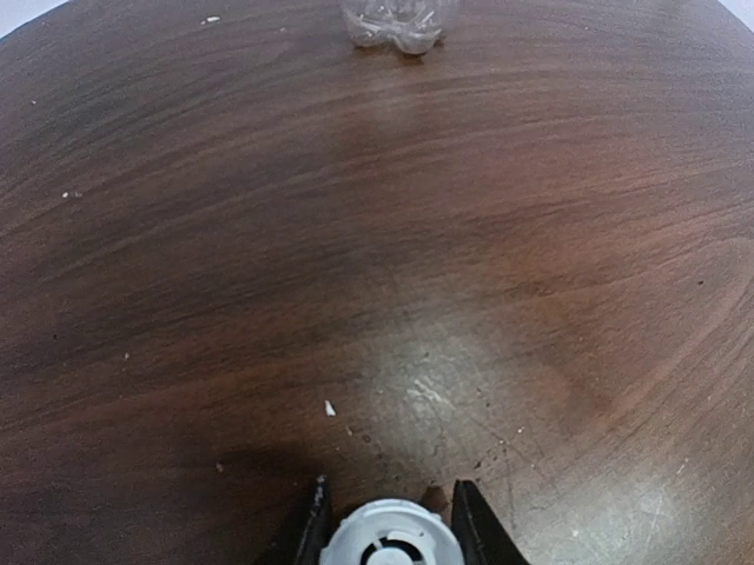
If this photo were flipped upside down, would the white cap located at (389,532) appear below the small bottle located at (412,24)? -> no
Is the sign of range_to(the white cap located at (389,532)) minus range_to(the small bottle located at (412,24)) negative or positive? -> negative
